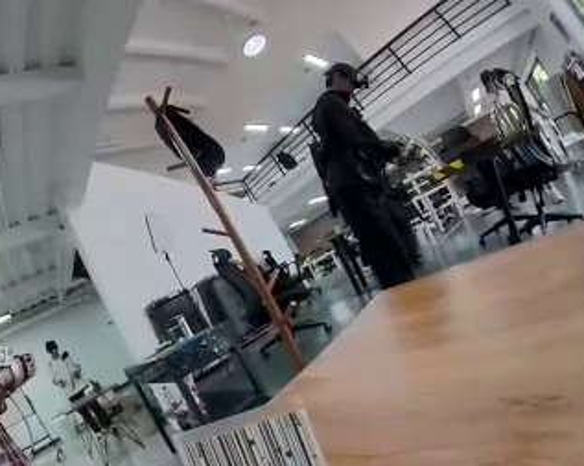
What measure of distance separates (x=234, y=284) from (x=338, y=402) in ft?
7.123

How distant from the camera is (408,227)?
186.2cm

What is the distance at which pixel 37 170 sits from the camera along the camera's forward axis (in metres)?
1.983

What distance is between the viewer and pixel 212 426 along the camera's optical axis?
0.137 metres

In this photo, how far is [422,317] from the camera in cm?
57.1

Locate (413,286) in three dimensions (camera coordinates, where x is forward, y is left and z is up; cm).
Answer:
(84.5, -36.0, -13.7)

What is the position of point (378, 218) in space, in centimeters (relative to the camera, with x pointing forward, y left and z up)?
(177.3, -50.7, 9.6)

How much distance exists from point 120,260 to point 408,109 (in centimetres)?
585.1

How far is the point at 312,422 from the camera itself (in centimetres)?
34.3

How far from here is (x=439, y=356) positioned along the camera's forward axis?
391 millimetres

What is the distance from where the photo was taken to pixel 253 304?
248.1 cm

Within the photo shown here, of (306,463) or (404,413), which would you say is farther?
(404,413)

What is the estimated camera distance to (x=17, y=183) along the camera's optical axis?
1.867 m

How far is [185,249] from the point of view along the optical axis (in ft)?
11.644

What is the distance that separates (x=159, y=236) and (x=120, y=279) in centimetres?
66.0

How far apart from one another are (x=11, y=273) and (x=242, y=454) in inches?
180.84

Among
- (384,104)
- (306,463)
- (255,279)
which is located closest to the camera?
(306,463)

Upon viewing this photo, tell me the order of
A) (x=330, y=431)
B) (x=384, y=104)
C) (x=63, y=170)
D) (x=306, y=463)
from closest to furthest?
(x=306, y=463) → (x=330, y=431) → (x=63, y=170) → (x=384, y=104)

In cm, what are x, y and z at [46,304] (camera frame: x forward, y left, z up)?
(322.2, 384.8, -91.1)

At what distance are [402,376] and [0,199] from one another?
324.2cm

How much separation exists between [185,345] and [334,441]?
1272 mm

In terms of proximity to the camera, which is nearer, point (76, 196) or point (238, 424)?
point (238, 424)

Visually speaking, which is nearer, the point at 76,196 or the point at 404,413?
the point at 404,413
